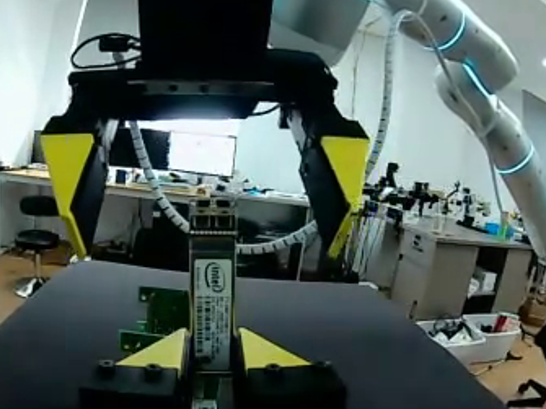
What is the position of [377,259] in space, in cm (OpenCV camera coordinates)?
(80.0, 41.3, 250.3)

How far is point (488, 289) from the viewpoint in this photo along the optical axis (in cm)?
201.3

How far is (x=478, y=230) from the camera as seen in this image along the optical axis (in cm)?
239.5

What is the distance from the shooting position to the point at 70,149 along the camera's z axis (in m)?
0.113

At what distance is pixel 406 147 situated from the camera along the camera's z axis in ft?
10.368

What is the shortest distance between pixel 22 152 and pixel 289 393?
3334 mm

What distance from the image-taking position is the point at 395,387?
0.390 metres

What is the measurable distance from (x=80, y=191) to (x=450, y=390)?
1.625ft

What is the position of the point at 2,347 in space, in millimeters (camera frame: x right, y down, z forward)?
(-322, 182, 296)

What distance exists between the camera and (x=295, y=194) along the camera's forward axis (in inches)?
113.05

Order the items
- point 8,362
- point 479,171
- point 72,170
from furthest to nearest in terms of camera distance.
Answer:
1. point 479,171
2. point 8,362
3. point 72,170

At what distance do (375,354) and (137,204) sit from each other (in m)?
2.743

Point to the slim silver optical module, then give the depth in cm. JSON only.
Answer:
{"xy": [212, 290], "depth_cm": 10.6}

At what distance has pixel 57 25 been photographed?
2.557 metres

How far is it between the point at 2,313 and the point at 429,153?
12.302 ft

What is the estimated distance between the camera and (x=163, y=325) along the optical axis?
0.252 meters

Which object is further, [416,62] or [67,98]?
[416,62]

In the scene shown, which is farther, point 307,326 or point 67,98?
point 67,98
